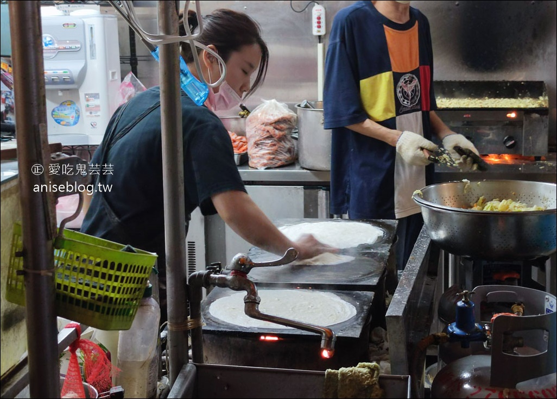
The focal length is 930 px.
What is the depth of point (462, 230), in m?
2.182
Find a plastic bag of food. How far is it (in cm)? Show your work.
Position in the image: (271, 135)
Opposite edges: (268, 167), (273, 99)
Span in the image = sqrt((273 - 268)^2 + (167 - 99)^2) = 68 px
Actual span ≈ 27.8 cm
Distance = focal length * actual span / span in the image = 930 * 27.8 / 68 = 380.2 cm
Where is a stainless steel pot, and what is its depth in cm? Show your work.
Position in the image: (313, 137)
Opposite edges: (308, 101), (317, 169)
Span in the image = sqrt((317 - 308)^2 + (169 - 101)^2) = 69 px
Actual span ≈ 27.0 cm
Distance = focal length * actual span / span in the image = 930 * 27.0 / 69 = 363.9 cm
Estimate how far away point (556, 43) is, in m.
4.180
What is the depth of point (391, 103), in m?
3.199
